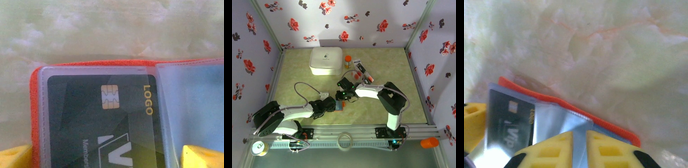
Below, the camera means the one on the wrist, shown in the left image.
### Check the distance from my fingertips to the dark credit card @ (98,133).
0.017 m

